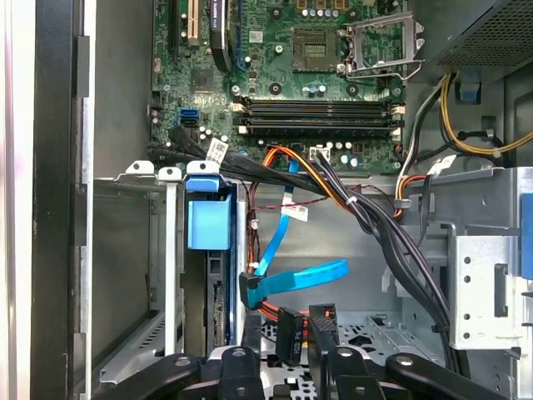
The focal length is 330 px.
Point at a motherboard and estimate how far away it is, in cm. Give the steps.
Location: (251, 74)
Edges: (152, 87), (403, 87)
Size in pixels = 403 - 152 = 251 px
True size ~ 24.3 cm
Depth = focal length * true size / size in pixels = 330 * 24.3 / 251 = 31.9 cm
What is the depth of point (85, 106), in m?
0.168
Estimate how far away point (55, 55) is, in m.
0.162
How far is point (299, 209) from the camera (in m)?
0.277
